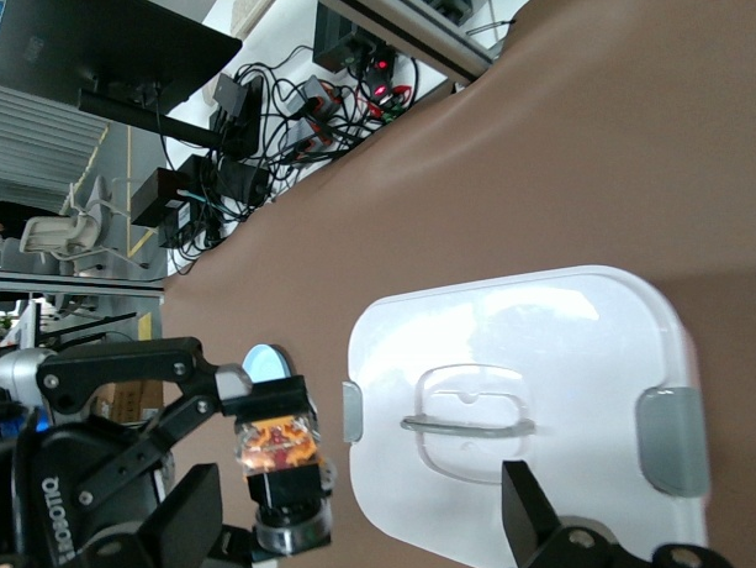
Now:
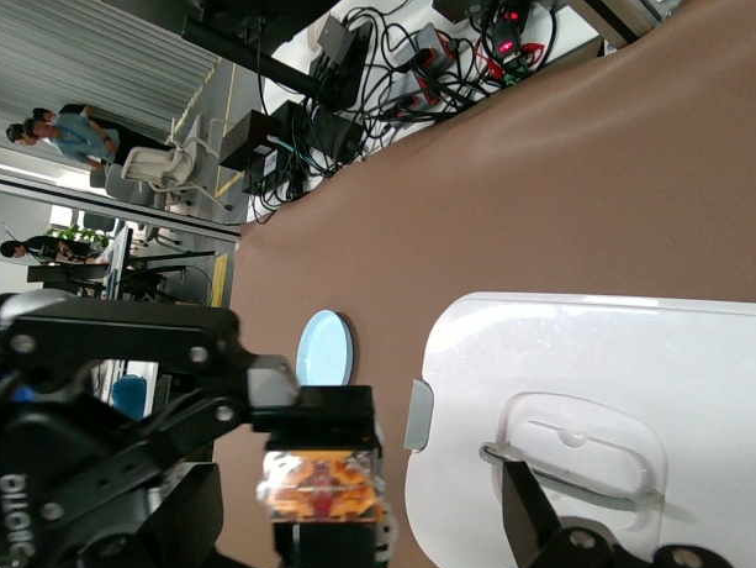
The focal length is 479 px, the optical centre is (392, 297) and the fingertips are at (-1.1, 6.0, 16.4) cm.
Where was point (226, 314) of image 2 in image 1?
[191, 340]
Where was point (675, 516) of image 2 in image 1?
[543, 434]
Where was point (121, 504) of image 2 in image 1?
[136, 485]
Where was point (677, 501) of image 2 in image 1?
[543, 423]
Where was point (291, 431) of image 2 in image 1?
[251, 411]
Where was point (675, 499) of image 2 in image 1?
[541, 421]
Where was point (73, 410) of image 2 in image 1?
[88, 426]
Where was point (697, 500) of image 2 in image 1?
[554, 418]
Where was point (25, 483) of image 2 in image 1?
[58, 484]
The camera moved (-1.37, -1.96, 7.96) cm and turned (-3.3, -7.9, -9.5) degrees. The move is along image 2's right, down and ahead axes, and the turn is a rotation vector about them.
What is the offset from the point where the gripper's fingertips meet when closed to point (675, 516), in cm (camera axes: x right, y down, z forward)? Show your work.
In image 1: (543, 434)
Lens distortion: small
Without the rotation = (543, 434) rotated by (3.3, 7.9, 9.5) degrees = (592, 440)
Shift in x = 592 - 675 = -83 px
Pixels from centre = 592 - 392 = 200 px
Depth = (focal length * move right - pixels from centre * move ahead) / shift = (479 * (-1.37) - 200 * 7.96) / (-83) = (-656.23 - 1592) / (-83) = -2248.23 / (-83) = 27.1 cm
Right of the camera ~ 16.2 cm
Down from the camera ~ 12.6 cm
From the fingertips = (right, down, depth) - fingertips = (16.2, 12.6, 27.1) - (-1.1, 6.0, 16.4) = (17.3, 6.6, 10.7) cm
If I closed now, would that point be between the fingertips? no
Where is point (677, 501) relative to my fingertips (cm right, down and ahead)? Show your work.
In image 1: (543, 423)
Lens distortion: small
Without the rotation = (543, 423) rotated by (3.3, 7.9, 9.5) degrees = (594, 429)
Shift in x = 594 - 677 = -83 px
Pixels from centre = 594 - 392 = 202 px
Depth = (focal length * move right - pixels from centre * move ahead) / shift = (479 * (-1.37) - 202 * 7.96) / (-83) = (-656.23 - 1607.92) / (-83) = -2264.15 / (-83) = 27.3 cm
Right of the camera ~ 16.5 cm
Down from the camera ~ 11.8 cm
From the fingertips = (right, down, depth) - fingertips = (16.5, 11.8, 27.3) - (-1.1, 6.0, 16.4) = (17.6, 5.8, 10.9) cm
If I closed now, would that point be between the fingertips? no
